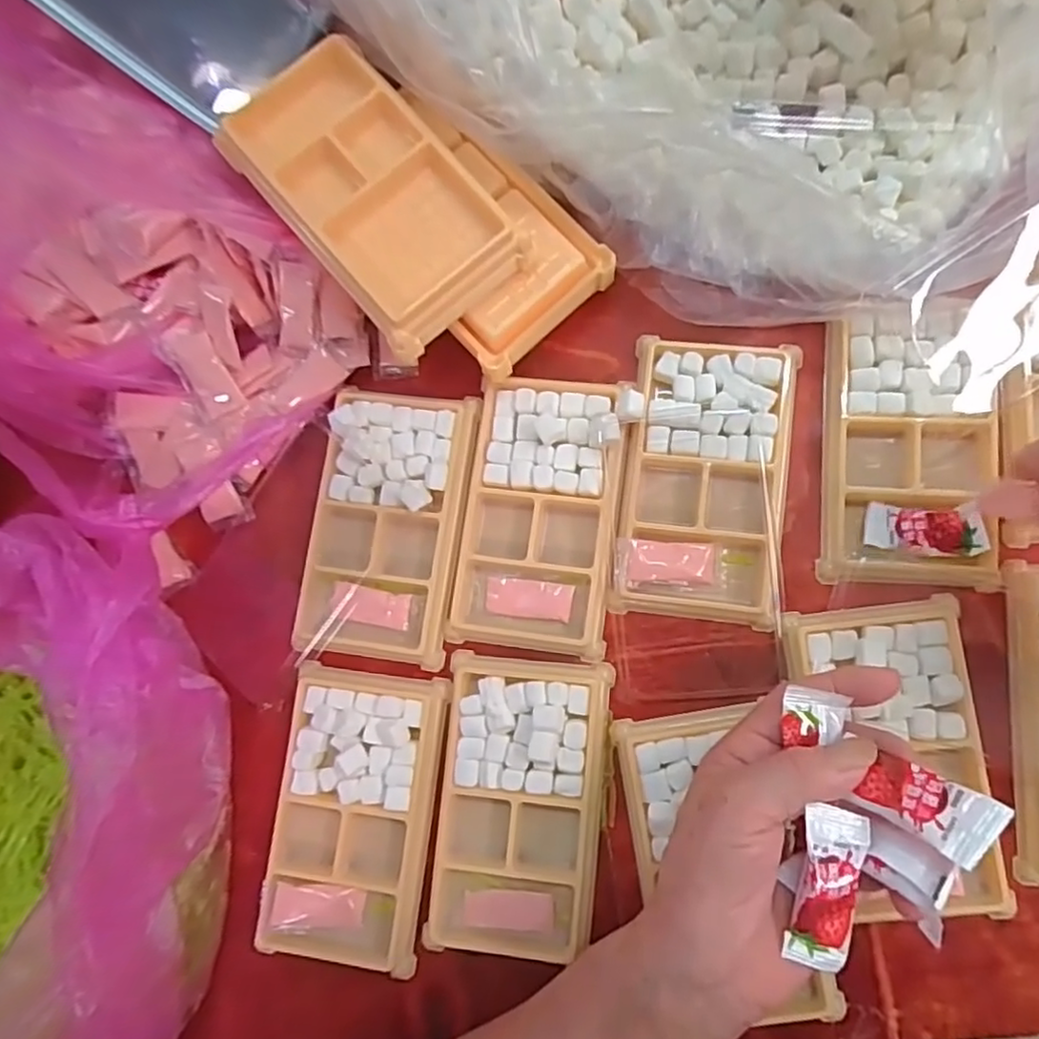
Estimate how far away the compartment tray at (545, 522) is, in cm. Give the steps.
Opposite edges: (550, 381), (523, 650)
Real span ≈ 13.4 cm
Span in pixels = sqrt((550 - 523)^2 + (650 - 381)^2) = 270 px
Focal length ≈ 660 px
Distance = focal length * real span / span in pixels = 660 * 13.4 / 270 = 32.8 cm
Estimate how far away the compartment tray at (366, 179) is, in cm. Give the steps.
Opposite edges: (274, 79), (470, 308)
Real span ≈ 14.0 cm
Span in pixels = sqrt((470 - 274)^2 + (308 - 79)^2) = 301 px
Distance = focal length * real span / span in pixels = 660 * 14.0 / 301 = 30.7 cm
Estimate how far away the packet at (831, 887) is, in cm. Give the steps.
Opposite edges: (840, 807), (813, 970)
Real span ≈ 6.0 cm
Span in pixels = sqrt((840 - 813)^2 + (970 - 807)^2) = 165 px
Distance = focal length * real span / span in pixels = 660 * 6.0 / 165 = 24.0 cm
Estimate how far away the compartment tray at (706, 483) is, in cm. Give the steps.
Opposite edges: (715, 343), (692, 618)
Real span ≈ 13.4 cm
Span in pixels = sqrt((715 - 692)^2 + (618 - 343)^2) = 276 px
Distance = focal length * real span / span in pixels = 660 * 13.4 / 276 = 32.0 cm
